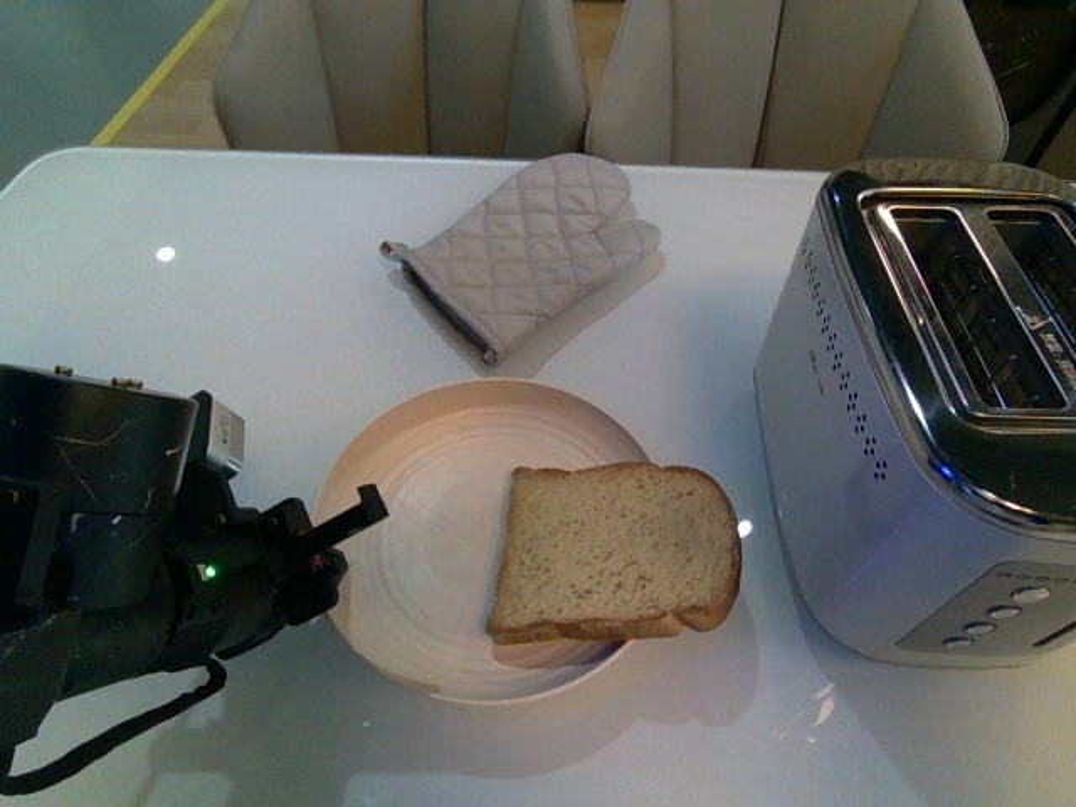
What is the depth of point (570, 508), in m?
0.41
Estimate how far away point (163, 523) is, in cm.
23.6
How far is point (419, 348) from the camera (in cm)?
56.9
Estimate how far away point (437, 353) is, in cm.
56.9
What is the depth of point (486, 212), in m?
0.62
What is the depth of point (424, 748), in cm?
36.5
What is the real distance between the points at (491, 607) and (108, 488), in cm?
22.7
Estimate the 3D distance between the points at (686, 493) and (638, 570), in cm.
5.9
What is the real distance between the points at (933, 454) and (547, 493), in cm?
22.5
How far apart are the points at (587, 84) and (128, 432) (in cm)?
69.6
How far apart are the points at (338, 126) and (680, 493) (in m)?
0.80
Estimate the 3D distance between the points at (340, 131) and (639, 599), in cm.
83.3
